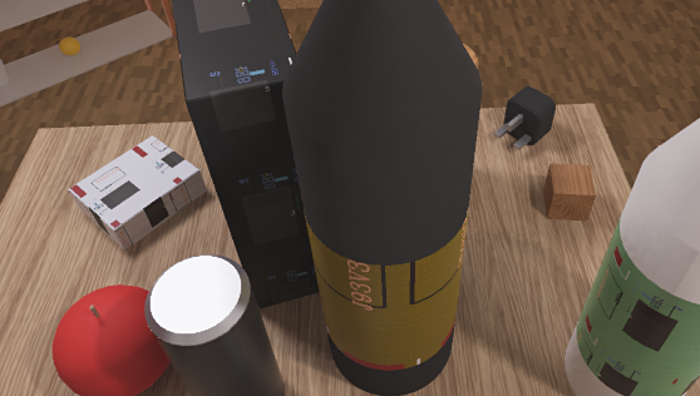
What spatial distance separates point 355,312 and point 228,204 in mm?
102

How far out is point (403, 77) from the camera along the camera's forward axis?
22.8 centimetres

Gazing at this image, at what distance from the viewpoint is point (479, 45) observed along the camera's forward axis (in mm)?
2202

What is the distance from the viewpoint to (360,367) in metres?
0.39

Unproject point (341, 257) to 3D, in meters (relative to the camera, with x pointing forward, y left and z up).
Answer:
(0.303, 0.004, -0.029)

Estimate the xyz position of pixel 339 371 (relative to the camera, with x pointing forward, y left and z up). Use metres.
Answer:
(0.430, 0.007, -0.119)

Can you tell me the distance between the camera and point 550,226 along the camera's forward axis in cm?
49.6

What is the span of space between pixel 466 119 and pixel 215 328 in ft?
0.53

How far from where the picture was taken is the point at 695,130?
9.95 inches

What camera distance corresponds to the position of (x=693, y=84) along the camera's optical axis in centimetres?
199.1

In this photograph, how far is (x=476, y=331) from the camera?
0.44 metres

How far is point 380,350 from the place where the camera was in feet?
1.20

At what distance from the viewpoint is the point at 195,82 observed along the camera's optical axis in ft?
1.05

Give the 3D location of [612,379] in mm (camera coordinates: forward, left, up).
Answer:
(358, -156, -108)
